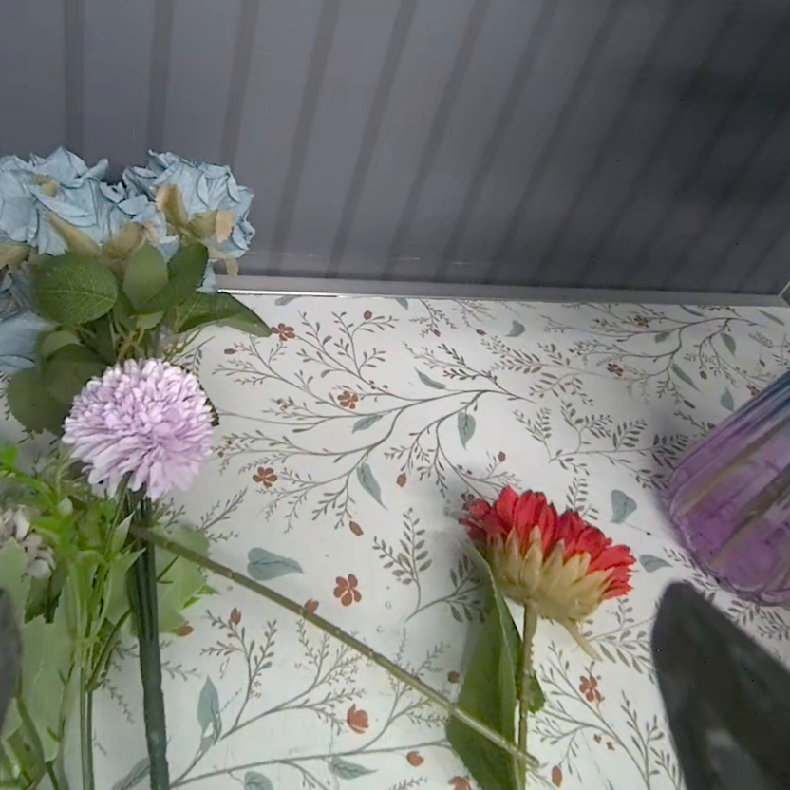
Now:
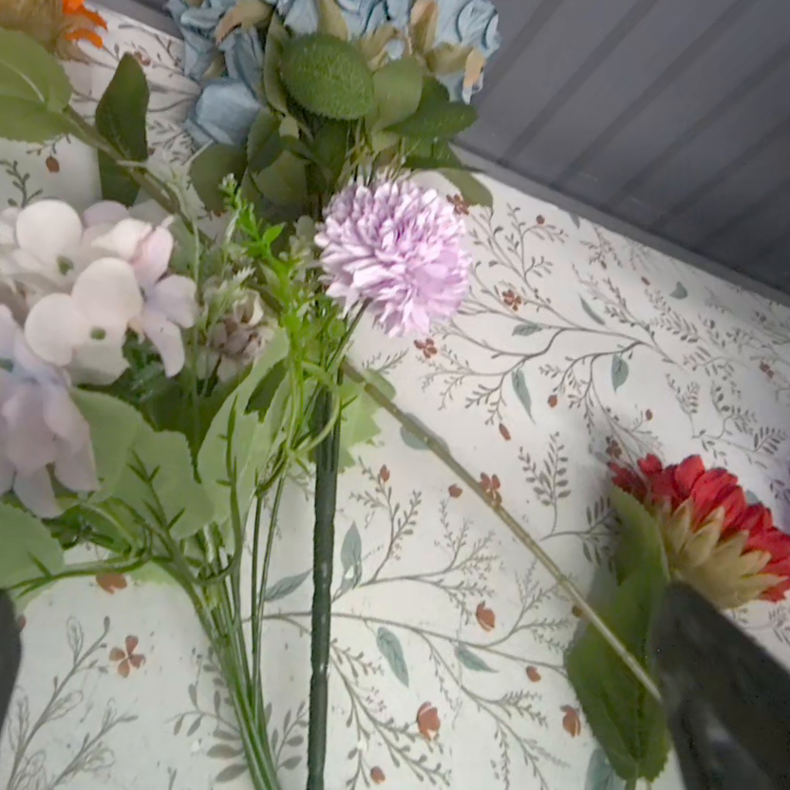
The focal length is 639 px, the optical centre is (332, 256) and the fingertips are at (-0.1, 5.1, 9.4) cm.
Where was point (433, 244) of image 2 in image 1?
[152, 409]
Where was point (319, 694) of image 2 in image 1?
out of view
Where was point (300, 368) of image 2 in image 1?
[79, 558]
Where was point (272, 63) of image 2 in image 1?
[35, 290]
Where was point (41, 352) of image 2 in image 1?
out of view
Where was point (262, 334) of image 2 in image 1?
[26, 543]
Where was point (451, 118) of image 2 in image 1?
[196, 280]
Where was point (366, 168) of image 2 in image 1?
[137, 349]
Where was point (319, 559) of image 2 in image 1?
[151, 731]
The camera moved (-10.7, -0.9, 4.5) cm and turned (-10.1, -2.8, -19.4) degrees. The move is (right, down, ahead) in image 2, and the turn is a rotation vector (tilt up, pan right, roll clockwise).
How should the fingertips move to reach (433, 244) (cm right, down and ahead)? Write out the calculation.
In image 1: (152, 409)
Lens distortion: small
Corrected for the turn = (152, 409) rotated by (10.1, 2.8, 19.4) degrees = (167, 234)
Shift in x = 167 - 433 = -266 px
Pixels from centre = 167 - 332 = -165 px
Depth = (focal length × move right - pixels from centre × move ahead) / shift = (639 × (-10.7) - (-165) × 4.5) / (-266) = (-6837.3 - (-742.5)) / (-266) = -6094.8 / (-266) = 22.9 cm
Right of the camera = (x - centre x) × depth / focal length = (433 - 332) × 22.9 / 639 = 3.6 cm
Down from the camera = (y - centre y) × depth / focal length = (244 - 256) × 22.9 / 639 = -0.4 cm
From the fingertips = (right, down, depth) - fingertips = (3.6, -0.4, 22.9) - (-0.1, 5.1, 9.4) = (3.7, -5.5, 13.5) cm
Would the fingertips close on that exact spot? no
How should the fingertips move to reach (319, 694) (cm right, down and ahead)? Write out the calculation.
In image 1: out of view, so can't triangulate
Depth ≈ 23.2 cm
Right of the camera ≈ -0.5 cm
Down from the camera ≈ 14.9 cm
From the fingertips = (right, down, depth) - fingertips = (-0.5, 14.9, 23.2) - (-0.1, 5.1, 9.4) = (-0.4, 9.8, 13.8) cm
Would the fingertips close on that exact spot? no
